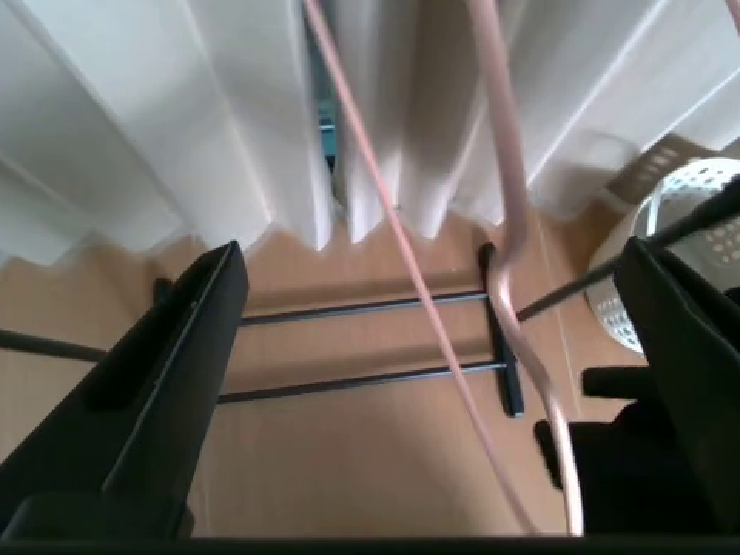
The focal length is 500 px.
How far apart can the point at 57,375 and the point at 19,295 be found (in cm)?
21.0

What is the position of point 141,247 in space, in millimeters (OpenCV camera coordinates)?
(-505, -67, 1143)

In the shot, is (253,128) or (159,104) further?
(253,128)

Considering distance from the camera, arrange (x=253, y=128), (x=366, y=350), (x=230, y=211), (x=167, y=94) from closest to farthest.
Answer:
(x=167, y=94) < (x=253, y=128) < (x=230, y=211) < (x=366, y=350)

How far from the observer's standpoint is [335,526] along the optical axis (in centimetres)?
104.3

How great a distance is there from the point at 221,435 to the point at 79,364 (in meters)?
0.35

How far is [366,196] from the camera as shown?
95.0 cm

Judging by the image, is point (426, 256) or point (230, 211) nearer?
point (230, 211)

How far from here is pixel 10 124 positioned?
67.4 cm

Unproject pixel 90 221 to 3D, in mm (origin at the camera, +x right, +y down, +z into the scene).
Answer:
(-516, -105, 958)

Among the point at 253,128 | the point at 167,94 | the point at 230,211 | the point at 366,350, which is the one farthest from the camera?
the point at 366,350

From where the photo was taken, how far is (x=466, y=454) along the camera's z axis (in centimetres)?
108.6

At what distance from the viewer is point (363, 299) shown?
1170mm

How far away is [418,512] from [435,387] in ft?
0.86

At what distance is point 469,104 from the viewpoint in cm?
68.6

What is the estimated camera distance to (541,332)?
1156 mm

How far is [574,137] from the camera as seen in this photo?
0.95m

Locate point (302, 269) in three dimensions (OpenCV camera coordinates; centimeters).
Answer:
(-15.4, -2.1, 118.8)

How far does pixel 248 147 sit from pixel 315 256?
0.39 m

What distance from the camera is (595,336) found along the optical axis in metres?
1.16

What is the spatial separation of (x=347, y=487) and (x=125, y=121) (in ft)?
2.65

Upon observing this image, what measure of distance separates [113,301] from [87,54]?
2.441 ft

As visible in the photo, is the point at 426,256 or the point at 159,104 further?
the point at 426,256
